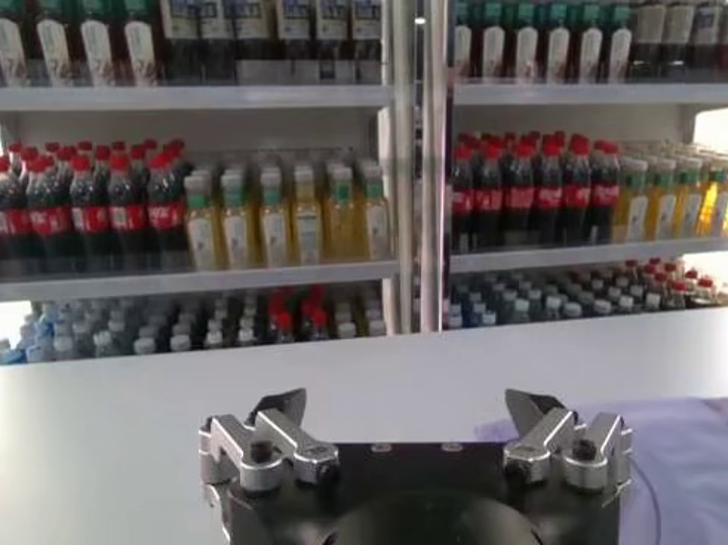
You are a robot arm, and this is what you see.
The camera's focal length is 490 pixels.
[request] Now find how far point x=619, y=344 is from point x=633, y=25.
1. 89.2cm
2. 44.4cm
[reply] 1
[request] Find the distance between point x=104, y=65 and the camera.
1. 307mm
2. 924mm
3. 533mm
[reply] 2
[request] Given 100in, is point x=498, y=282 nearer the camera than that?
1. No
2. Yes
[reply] 2
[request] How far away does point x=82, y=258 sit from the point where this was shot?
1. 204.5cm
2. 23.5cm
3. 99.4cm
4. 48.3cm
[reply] 3
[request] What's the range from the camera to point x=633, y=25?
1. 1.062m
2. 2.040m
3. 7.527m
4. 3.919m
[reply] 1
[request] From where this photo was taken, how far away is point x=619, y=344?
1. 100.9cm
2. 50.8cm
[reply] 2
